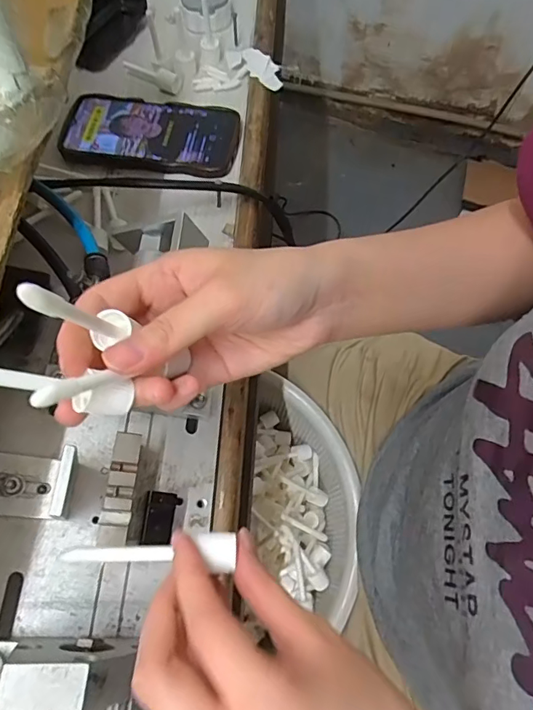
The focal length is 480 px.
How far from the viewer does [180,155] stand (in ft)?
1.500

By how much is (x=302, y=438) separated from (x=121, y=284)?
405 mm

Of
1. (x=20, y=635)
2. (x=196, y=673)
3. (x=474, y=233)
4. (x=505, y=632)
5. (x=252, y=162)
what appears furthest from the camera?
(x=252, y=162)

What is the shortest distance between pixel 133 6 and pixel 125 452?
519mm

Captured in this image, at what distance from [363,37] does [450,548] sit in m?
1.441

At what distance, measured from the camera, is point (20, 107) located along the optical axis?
26.8 centimetres

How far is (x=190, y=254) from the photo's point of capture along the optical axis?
0.757 feet

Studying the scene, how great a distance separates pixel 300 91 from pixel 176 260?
1.512 m

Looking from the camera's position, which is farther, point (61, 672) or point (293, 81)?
point (293, 81)

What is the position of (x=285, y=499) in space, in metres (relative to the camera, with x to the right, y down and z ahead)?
(0.021, 0.165, 0.546)

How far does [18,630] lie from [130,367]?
0.184 meters

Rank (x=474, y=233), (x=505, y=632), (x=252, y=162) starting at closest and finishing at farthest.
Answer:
1. (x=505, y=632)
2. (x=474, y=233)
3. (x=252, y=162)

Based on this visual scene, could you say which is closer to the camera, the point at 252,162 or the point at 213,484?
the point at 213,484

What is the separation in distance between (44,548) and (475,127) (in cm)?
154.2

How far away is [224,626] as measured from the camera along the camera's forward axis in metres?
0.187

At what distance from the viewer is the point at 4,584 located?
273 millimetres

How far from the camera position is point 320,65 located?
142.2 centimetres

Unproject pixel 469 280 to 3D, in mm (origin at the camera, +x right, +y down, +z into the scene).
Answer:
(125, -45, 293)

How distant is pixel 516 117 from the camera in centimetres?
129.7

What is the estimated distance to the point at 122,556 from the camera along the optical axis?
223 millimetres

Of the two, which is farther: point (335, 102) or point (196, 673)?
point (335, 102)

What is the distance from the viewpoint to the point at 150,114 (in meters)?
0.476

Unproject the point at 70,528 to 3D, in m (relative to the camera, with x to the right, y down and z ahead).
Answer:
(-0.120, 0.106, 0.293)
